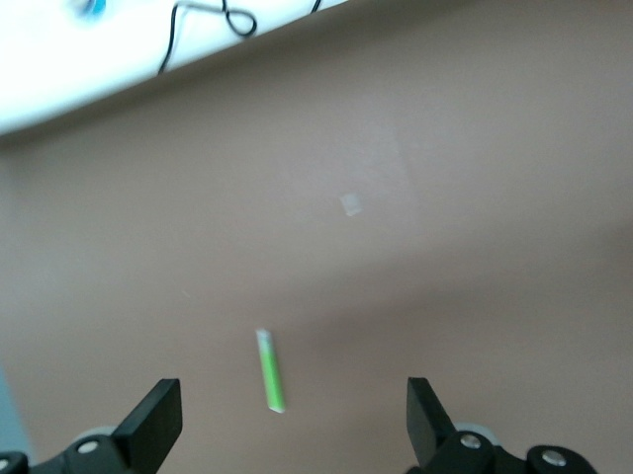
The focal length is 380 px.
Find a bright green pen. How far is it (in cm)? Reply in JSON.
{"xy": [264, 338], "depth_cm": 60.5}
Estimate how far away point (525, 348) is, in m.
0.554
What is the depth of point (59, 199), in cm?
62.6
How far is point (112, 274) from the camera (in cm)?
62.9
